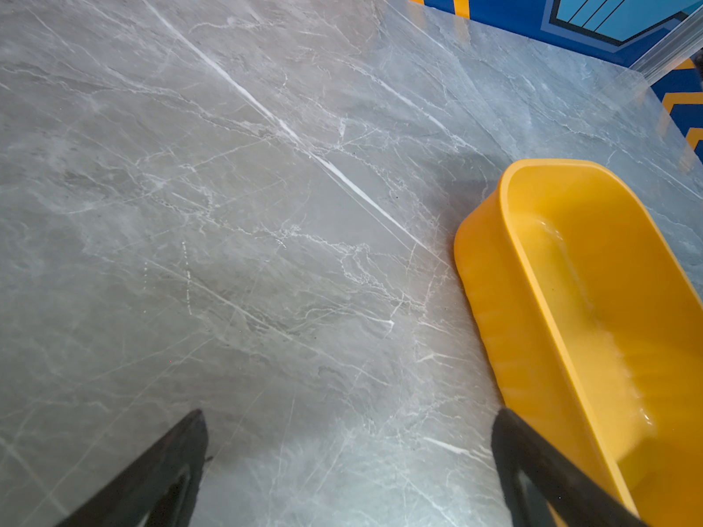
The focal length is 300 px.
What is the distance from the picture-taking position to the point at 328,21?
0.30 metres

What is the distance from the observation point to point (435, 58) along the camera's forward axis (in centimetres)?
33.9

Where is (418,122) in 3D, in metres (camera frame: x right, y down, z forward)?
(0.065, -0.129, 0.287)

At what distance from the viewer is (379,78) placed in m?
0.29

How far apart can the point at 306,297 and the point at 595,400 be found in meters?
0.24

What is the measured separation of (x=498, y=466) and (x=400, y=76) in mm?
320

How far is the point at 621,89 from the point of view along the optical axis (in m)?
0.50

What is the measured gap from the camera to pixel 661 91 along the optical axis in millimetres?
587

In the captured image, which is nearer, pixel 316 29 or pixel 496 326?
pixel 496 326

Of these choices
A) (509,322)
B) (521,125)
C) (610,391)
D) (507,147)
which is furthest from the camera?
(521,125)

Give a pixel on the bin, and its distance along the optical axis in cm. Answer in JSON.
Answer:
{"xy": [534, 283], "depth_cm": 16.5}

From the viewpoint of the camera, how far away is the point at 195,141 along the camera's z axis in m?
0.20

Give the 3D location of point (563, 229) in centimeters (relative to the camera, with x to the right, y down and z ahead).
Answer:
(20.4, -3.1, 28.1)

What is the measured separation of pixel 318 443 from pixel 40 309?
15.0cm

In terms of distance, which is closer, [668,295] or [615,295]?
[668,295]

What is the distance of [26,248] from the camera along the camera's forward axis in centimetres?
15.0

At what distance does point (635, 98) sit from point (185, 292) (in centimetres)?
73.9

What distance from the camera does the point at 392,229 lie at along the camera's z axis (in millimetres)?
229
